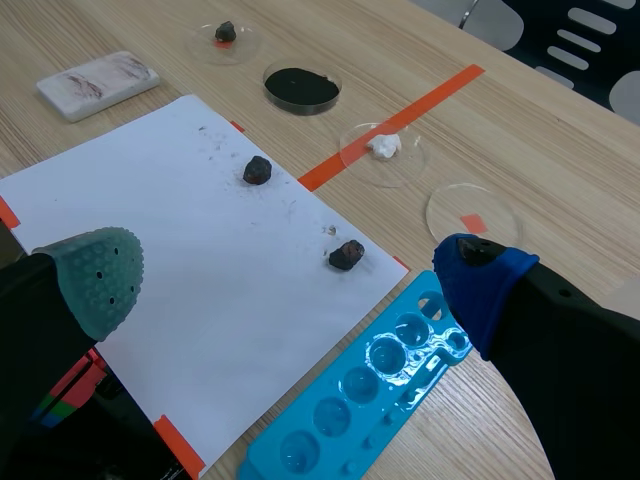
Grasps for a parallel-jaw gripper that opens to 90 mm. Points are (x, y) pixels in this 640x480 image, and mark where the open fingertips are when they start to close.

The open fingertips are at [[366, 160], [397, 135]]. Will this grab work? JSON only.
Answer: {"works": true}

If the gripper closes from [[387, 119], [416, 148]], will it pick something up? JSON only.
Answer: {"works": false, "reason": "misses"}

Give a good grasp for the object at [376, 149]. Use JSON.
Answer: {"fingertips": [[357, 140], [409, 156]]}

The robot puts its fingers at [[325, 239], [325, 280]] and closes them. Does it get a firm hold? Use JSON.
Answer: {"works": false, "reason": "slips"}

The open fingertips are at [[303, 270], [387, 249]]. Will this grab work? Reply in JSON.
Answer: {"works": true}

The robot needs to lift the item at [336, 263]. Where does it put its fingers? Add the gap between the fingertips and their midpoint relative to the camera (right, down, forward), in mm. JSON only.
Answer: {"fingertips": [[344, 240], [346, 280]], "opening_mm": 38, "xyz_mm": [16, 18, 322]}

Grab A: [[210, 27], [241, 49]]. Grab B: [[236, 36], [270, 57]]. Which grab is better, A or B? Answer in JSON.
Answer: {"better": "A", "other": "finger_hits_object"}

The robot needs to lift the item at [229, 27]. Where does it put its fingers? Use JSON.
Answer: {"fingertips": [[210, 35], [241, 39]]}

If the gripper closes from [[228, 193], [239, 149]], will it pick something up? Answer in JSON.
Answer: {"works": false, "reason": "misses"}

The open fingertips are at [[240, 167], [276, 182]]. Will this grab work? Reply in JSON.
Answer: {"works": true}

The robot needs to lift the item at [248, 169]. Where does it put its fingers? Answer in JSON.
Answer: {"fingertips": [[231, 175], [283, 174]]}

